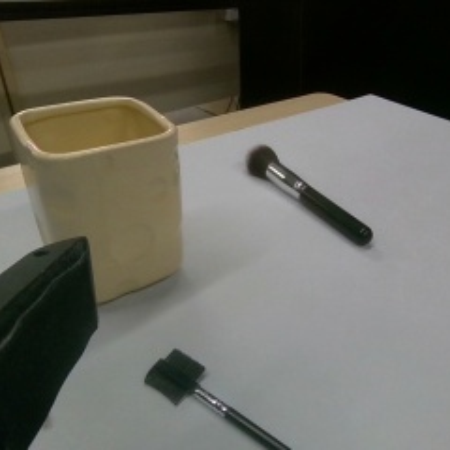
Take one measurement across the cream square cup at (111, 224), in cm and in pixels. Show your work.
Real span ≈ 12.9 cm
Opposite edges: (88, 99), (124, 293)
Apparent span = √((124 − 88)² + (293 − 99)²) = 197 px
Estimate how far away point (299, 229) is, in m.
0.346
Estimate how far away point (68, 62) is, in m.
1.391
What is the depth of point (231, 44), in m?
1.818
